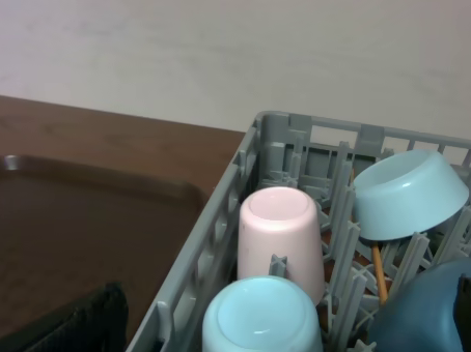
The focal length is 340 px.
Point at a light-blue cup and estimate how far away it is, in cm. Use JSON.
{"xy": [262, 321], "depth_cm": 16.2}
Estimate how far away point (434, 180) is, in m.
0.297
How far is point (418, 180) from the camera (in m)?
0.296
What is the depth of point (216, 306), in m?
0.169
